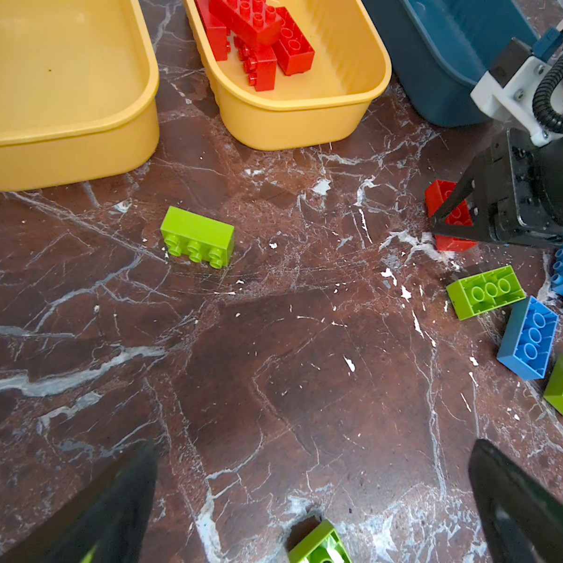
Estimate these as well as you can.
<question>Suppose wrapping paper unrolled sideways across the frame reached the green lego at [199, 237] first and the green brick at [484, 292] second. Which edge, left or right, did it start at?</question>
<answer>left</answer>
<question>If you had to nudge the green lego at [199, 237] into the gripper's reach, which direction, left or right, in the camera frame would you nudge it?</question>
<answer>right</answer>
